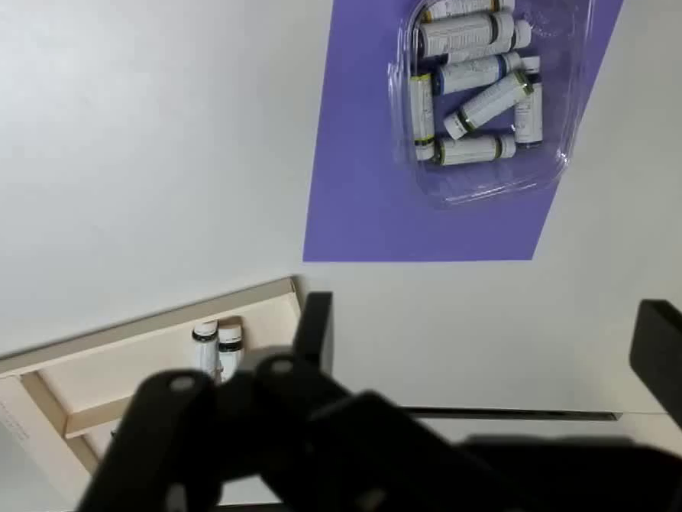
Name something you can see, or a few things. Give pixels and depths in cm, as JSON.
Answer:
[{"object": "purple mat", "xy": [364, 197], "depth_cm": 52.2}, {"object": "white table", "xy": [104, 144], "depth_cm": 44.7}, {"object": "tan wooden tray", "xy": [143, 325], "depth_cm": 53.1}]

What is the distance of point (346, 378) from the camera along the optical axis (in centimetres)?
64.3

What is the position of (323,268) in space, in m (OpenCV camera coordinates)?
(-0.017, 0.012, 0.555)

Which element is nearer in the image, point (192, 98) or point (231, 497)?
point (192, 98)

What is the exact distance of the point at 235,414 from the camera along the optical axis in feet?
0.363

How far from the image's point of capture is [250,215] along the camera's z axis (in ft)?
1.663

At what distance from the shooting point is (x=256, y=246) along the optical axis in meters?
0.526

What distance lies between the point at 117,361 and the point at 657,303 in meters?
0.517

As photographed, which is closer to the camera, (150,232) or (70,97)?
(70,97)

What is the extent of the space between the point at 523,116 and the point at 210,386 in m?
0.453

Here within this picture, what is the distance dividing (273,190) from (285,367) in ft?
1.297

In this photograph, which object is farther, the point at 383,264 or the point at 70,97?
the point at 383,264

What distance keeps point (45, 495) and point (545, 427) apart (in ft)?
2.069

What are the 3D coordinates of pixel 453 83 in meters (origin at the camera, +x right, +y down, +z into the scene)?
(0.095, -0.145, 0.464)

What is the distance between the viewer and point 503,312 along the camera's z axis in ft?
2.112

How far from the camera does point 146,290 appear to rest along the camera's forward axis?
0.524 m

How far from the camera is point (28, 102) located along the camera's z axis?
16.51 inches

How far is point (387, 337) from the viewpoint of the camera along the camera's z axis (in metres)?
0.623
